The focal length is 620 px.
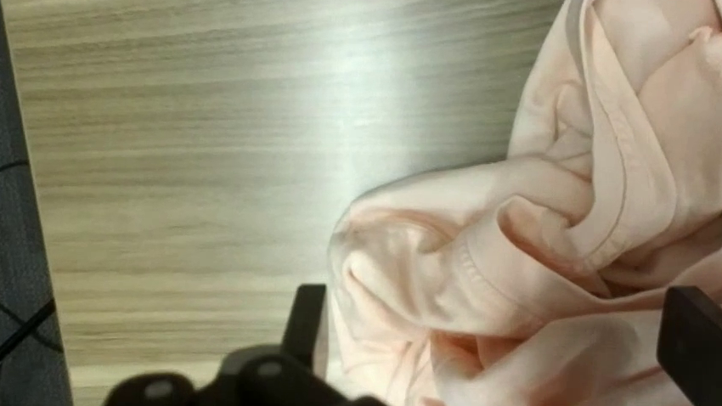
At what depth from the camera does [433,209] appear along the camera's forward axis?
233 mm

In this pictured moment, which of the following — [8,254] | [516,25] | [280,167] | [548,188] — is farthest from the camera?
[8,254]

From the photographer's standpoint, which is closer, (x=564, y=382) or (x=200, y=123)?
(x=564, y=382)

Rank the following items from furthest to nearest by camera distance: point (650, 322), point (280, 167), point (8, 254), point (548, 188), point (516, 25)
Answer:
point (8, 254) > point (280, 167) > point (516, 25) > point (548, 188) > point (650, 322)

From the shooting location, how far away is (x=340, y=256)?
22.7cm

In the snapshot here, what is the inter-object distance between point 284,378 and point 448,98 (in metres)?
0.16

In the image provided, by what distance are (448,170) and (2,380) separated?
48.74 inches

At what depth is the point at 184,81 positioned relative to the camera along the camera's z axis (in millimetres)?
269

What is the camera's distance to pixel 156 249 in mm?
281

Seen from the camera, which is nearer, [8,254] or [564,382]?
[564,382]

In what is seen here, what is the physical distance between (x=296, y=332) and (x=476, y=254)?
8.6 cm

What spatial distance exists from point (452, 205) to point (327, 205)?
0.189 feet

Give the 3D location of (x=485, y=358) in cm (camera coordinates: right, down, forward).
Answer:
(4.1, 5.1, 20.0)

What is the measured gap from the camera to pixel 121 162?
0.918ft

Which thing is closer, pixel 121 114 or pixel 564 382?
pixel 564 382

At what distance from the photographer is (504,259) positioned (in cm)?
19.5

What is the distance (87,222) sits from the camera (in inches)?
11.29

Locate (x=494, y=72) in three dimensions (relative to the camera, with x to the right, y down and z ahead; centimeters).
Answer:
(5.2, -5.1, 24.2)

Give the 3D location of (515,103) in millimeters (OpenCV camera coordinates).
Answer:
(60, -39, 242)

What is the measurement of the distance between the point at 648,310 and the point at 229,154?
174mm

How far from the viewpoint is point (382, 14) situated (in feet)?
0.82

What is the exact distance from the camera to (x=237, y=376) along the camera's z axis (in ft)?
0.37

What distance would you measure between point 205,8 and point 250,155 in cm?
6.3
